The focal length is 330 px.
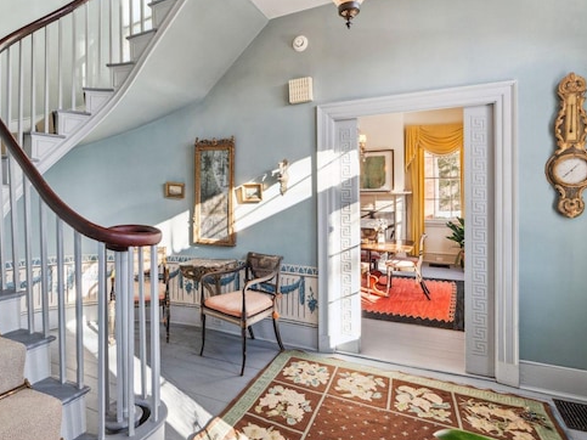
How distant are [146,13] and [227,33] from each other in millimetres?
1289

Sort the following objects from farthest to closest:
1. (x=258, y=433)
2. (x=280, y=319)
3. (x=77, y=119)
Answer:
(x=280, y=319)
(x=77, y=119)
(x=258, y=433)

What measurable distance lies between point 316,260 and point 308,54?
6.39 feet

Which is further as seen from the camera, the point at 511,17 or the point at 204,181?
the point at 204,181

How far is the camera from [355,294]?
10.4 ft

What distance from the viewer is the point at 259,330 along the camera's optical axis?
3.42m

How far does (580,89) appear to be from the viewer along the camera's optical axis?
7.97 ft

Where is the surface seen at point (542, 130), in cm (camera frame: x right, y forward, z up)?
(176, 254, 64)

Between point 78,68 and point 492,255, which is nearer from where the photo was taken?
point 492,255

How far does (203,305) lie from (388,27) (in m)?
2.90

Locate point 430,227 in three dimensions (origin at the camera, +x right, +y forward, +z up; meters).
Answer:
(2.75, 7.12, -0.15)

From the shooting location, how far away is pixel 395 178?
7.12 metres

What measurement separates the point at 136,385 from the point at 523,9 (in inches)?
156

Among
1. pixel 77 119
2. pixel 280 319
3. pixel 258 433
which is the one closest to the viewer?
pixel 258 433

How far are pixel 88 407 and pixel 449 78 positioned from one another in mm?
3571

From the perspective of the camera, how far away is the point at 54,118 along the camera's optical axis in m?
2.49

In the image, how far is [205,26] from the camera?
107 inches

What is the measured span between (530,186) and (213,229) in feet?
9.17

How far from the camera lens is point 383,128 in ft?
23.5

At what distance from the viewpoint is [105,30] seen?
11.8ft

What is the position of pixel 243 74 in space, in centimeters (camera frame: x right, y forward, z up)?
(-53, 338, 150)

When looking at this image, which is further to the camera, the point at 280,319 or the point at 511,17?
the point at 280,319

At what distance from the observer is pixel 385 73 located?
2894 millimetres
